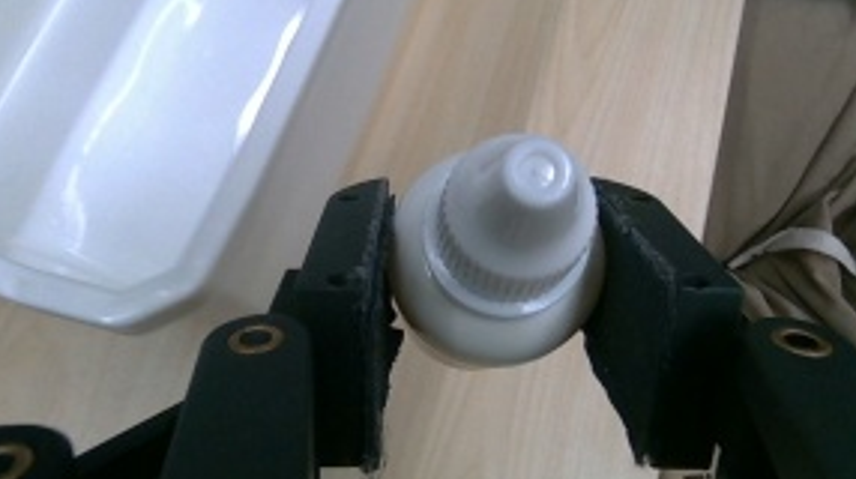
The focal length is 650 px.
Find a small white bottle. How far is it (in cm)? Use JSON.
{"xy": [498, 246], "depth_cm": 8.1}
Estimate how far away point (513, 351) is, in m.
0.091
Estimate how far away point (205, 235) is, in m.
0.141
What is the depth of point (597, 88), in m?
0.298
